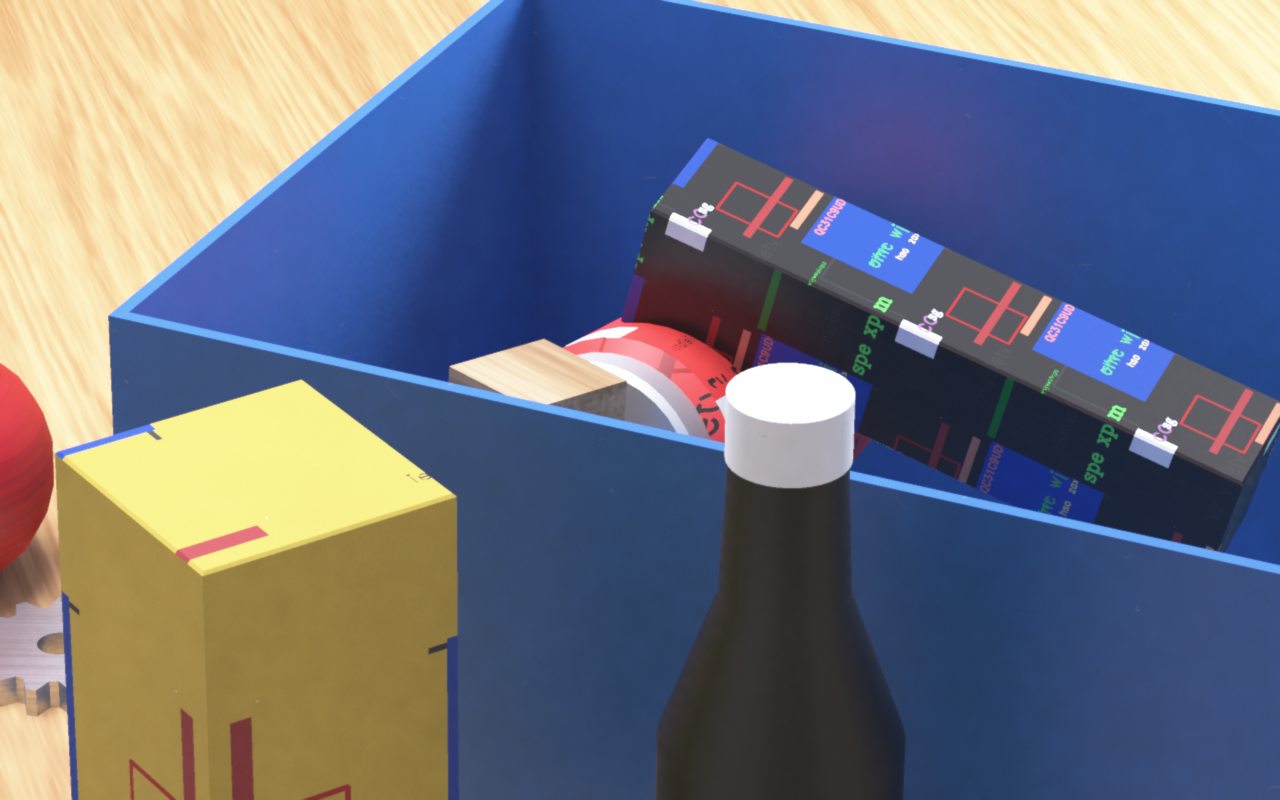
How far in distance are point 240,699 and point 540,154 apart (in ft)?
1.41

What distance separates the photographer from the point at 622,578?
4.316ft

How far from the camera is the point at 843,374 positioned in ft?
4.66

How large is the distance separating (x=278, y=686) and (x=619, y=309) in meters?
0.43

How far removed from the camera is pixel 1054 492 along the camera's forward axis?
1.41 m

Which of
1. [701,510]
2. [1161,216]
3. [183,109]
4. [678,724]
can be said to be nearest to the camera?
[678,724]

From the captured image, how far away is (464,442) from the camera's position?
4.324ft

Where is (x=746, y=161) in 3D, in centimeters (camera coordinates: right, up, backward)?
(3.0, 6.7, -143.8)

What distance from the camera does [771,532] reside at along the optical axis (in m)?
1.18

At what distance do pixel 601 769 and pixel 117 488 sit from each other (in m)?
0.20

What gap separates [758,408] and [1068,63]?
2.516 feet

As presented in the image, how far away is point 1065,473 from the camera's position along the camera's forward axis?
140.6 centimetres

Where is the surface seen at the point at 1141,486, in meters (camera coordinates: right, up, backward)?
(0.138, -0.024, -1.397)

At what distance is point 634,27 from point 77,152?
0.36 m

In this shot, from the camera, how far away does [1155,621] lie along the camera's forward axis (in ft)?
4.11

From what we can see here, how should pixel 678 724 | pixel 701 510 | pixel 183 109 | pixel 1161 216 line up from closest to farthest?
pixel 678 724
pixel 701 510
pixel 1161 216
pixel 183 109

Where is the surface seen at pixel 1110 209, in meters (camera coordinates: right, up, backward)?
(0.139, 0.056, -1.506)

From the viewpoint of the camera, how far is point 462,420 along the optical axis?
1315 millimetres

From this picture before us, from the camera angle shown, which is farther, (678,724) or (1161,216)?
(1161,216)

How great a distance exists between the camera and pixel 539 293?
1604 mm

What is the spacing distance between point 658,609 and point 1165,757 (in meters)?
0.14

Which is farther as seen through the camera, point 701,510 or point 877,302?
point 877,302
